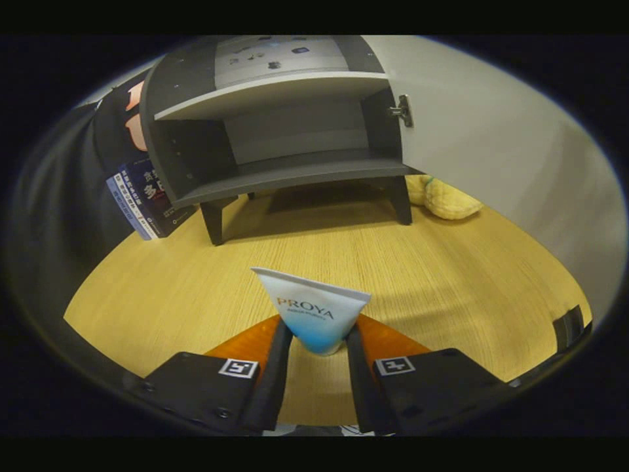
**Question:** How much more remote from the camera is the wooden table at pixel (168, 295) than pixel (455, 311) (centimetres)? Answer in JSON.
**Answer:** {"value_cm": 8.5}

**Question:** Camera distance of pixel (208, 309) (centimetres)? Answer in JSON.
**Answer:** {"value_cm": 22.3}

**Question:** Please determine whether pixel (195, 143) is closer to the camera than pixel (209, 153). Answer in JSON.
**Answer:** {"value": true}

